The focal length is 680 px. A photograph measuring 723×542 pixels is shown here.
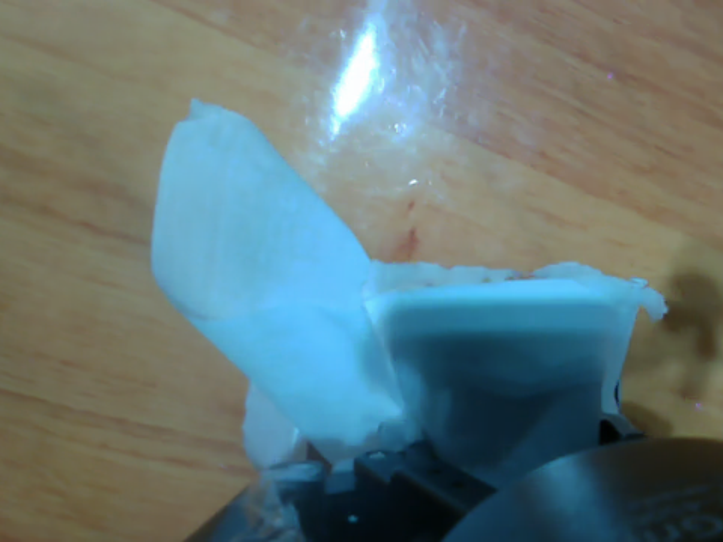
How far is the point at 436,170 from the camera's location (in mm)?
277

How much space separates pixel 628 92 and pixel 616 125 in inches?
0.54

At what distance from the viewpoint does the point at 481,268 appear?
0.916 ft

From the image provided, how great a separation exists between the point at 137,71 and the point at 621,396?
0.783ft

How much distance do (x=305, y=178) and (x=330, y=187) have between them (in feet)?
0.04

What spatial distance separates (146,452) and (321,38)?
0.615 feet

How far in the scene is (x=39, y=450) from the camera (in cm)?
29.6

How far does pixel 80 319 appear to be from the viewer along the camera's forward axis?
0.952ft

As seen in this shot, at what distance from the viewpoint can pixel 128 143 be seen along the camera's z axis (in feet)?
0.93

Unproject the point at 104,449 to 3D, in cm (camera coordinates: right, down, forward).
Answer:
(-10.9, 7.6, 29.5)

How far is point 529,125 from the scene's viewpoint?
0.27 m

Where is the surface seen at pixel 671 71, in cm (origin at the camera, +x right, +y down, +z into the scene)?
(12.3, -7.9, 26.9)

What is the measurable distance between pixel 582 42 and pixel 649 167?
57 millimetres

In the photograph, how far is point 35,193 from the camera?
286mm

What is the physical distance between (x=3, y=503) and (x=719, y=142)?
335mm

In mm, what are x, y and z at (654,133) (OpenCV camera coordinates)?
(117, -55, 271)

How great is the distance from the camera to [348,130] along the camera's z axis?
277 mm

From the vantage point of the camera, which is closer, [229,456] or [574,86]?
[574,86]

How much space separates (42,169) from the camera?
0.28 m
